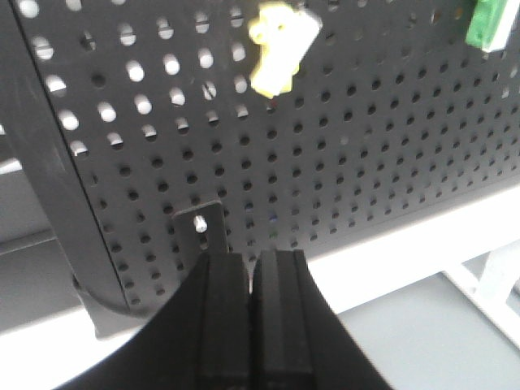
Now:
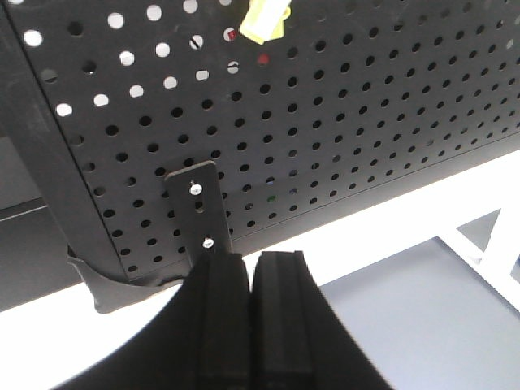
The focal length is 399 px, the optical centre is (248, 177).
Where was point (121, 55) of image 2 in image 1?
[139, 105]
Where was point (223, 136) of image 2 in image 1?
[230, 176]
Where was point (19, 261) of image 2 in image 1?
[25, 289]
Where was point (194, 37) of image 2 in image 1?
[209, 89]
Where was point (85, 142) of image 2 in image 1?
[99, 183]
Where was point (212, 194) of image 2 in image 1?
[216, 231]
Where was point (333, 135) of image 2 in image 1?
[335, 177]
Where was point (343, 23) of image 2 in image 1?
[347, 76]
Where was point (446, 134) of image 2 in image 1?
[443, 177]
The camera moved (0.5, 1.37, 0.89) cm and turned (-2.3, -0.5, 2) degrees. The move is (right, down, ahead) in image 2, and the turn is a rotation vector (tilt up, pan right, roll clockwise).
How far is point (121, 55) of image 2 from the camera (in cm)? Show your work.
In image 1: (139, 105)
Lens distortion: small
With the camera's turn undone = (139, 105) rotated by (2.3, 0.5, -2) degrees = (139, 92)
Parallax in y = 92 - 55 = 37 px
Pixels from centre = 92 - 177 = -85 px
Depth = (focal length · move down - pixels from centre · move ahead) / parallax = (399 · 1.37 - (-85) · 0.89) / 37 = (546.63 - (-75.65)) / 37 = 622.28 / 37 = 16.8 cm
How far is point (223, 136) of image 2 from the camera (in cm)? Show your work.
In image 1: (230, 176)
Lens distortion: small
With the camera's turn undone = (230, 176) rotated by (2.3, 0.5, -2) degrees = (233, 161)
Parallax in y = 161 - 136 = 25 px
Pixels from centre = 161 - 177 = -16 px
Depth = (focal length · move down - pixels from centre · move ahead) / parallax = (399 · 1.37 - (-16) · 0.89) / 25 = (546.63 - (-14.24)) / 25 = 560.87 / 25 = 22.4 cm
